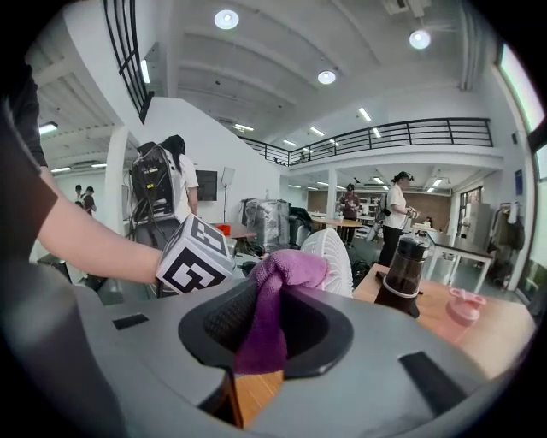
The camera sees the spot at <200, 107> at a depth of 490 cm.
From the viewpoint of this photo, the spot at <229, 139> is 301 cm away.
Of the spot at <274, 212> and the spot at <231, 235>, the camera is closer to the spot at <231, 235>.
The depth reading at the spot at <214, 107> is 507 cm.
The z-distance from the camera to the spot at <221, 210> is 314 cm.
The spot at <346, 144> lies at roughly 391 cm from the camera.
